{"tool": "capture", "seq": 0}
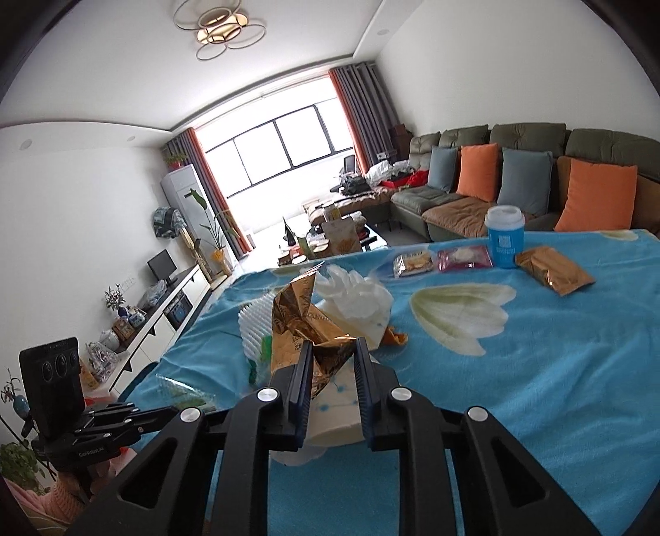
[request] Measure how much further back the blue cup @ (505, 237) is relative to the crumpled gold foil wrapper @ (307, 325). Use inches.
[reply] 5.0 inches
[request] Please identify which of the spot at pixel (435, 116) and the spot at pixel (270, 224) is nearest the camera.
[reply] The spot at pixel (435, 116)
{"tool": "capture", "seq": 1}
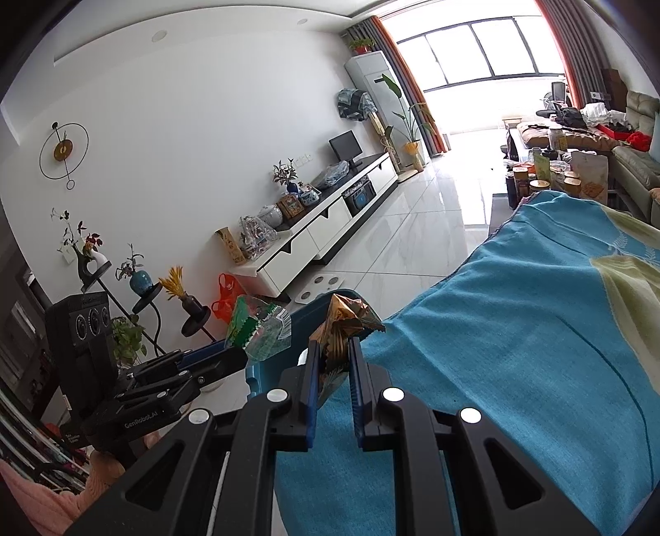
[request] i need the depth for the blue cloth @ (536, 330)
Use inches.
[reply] 5.3 inches
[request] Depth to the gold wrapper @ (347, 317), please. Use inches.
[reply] 4.5 inches
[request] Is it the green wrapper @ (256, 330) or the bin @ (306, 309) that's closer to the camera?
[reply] The green wrapper
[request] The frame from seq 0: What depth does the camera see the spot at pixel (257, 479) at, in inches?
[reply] 1.8 inches
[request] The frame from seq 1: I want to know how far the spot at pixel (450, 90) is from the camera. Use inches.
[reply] 119.4 inches
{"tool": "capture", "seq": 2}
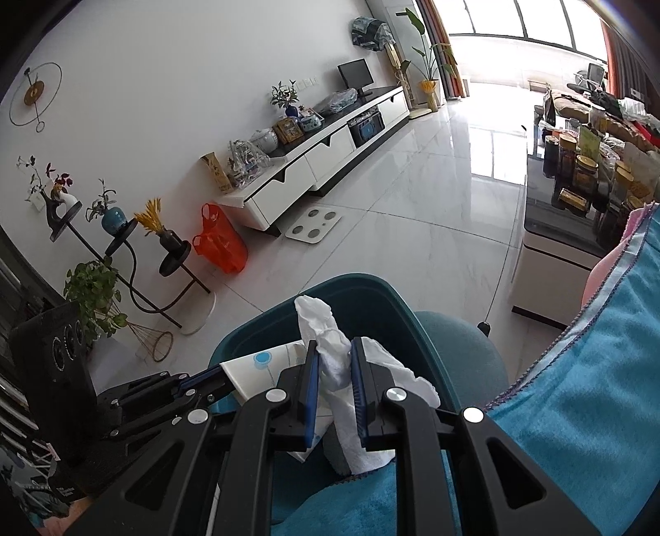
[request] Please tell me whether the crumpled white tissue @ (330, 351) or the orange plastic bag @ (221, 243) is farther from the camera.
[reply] The orange plastic bag
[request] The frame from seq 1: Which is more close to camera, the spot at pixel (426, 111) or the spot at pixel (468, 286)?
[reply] The spot at pixel (468, 286)
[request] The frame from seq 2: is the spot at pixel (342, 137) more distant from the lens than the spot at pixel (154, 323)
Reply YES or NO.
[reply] YES
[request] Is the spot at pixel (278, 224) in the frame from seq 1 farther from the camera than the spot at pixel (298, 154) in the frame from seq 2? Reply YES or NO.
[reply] YES
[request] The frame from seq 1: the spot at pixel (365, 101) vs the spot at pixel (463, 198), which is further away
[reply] The spot at pixel (365, 101)
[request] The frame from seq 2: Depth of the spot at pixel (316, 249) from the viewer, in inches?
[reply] 51.6 inches
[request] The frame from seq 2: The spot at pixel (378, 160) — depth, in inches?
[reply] 67.8 inches
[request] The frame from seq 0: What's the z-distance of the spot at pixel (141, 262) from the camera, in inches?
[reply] 85.9 inches
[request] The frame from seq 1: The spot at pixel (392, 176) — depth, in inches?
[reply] 100.4 inches
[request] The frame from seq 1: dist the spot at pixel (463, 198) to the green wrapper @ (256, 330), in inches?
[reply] 83.7 inches
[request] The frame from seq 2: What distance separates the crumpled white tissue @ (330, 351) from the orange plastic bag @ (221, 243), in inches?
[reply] 54.6 inches
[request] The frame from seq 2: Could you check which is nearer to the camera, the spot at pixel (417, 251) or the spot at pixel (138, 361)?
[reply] The spot at pixel (417, 251)
